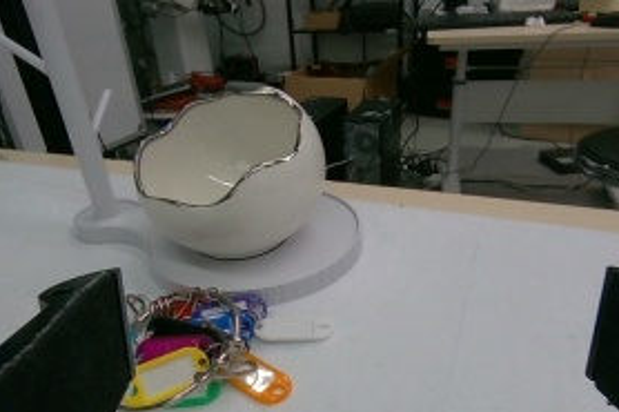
The true width of the white egg-shaped bowl at (230,165) is 12 centimeters.
